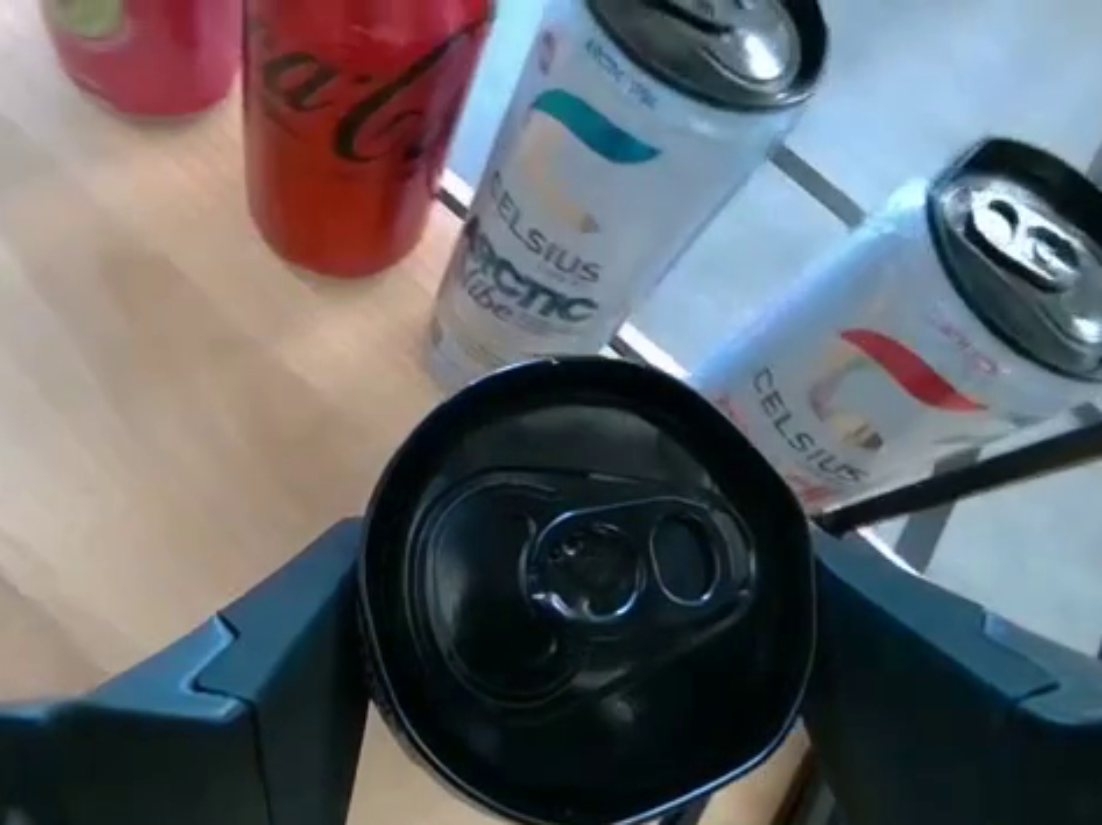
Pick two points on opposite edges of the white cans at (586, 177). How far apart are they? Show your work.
True size ~ 5.3 cm
Edges: (496, 142), (707, 224)
Size in pixels = sqrt((707 - 496)**2 + (224 - 142)**2) = 226 px
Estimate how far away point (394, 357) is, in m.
0.27
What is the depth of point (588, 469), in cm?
9.9
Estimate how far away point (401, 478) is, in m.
0.09
